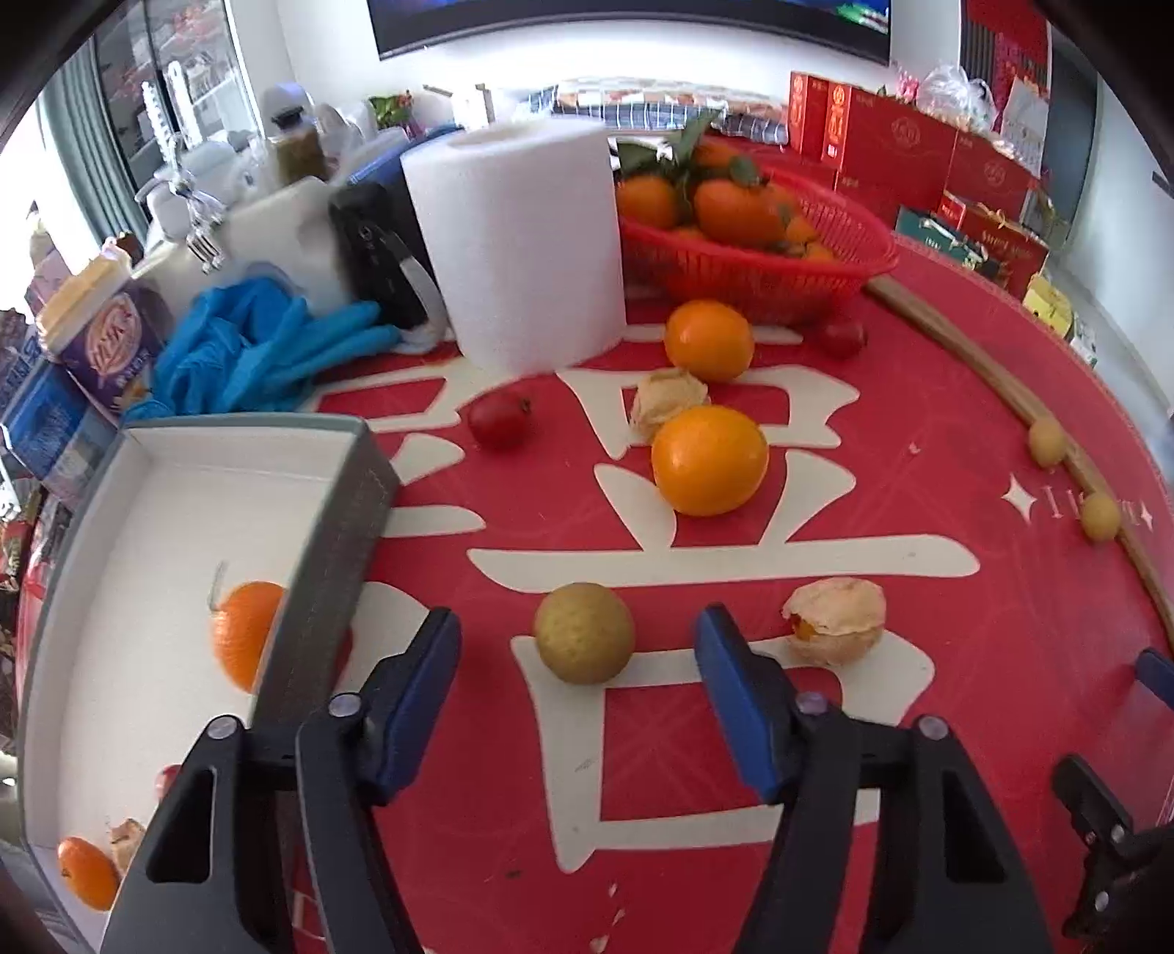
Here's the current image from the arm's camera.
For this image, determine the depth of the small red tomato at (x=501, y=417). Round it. 16 cm
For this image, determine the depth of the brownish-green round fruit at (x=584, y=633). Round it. 11 cm
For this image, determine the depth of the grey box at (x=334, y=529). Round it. 12 cm
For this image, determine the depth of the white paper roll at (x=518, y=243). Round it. 14 cm
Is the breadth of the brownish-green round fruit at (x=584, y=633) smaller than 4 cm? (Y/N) Y
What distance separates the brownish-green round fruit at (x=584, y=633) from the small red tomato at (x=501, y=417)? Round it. 8 cm
